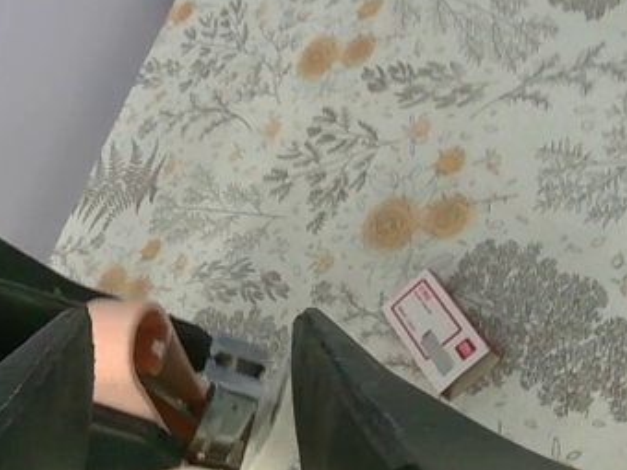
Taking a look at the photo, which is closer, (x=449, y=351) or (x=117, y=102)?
(x=449, y=351)

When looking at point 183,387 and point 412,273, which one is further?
point 412,273

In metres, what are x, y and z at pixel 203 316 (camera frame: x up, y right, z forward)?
(-0.061, -0.084, 0.599)

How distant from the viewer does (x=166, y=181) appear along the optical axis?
0.698 metres

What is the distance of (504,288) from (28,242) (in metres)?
0.531

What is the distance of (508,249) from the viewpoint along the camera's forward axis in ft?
1.551

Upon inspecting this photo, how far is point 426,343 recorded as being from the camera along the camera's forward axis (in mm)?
460

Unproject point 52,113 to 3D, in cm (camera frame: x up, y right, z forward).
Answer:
(12.7, -27.3, 80.3)

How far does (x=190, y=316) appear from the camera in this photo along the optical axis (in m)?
0.609

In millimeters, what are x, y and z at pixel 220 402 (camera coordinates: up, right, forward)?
(-40, -22, 187)

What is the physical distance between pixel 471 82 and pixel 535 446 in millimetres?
239

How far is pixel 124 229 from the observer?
70.8 cm

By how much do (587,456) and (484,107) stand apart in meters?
0.223

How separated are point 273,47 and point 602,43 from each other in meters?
0.281

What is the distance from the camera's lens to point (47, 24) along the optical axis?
78.3 cm

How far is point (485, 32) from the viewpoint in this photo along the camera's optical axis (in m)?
0.551

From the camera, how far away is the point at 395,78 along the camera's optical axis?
58.2 centimetres

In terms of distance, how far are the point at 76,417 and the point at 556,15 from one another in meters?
0.473

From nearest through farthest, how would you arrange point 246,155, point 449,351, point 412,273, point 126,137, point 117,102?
point 449,351 → point 412,273 → point 246,155 → point 126,137 → point 117,102

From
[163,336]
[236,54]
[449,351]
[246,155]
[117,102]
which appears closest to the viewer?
[163,336]

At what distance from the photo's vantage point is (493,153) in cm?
50.6

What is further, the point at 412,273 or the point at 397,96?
the point at 397,96

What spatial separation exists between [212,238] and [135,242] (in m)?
0.098
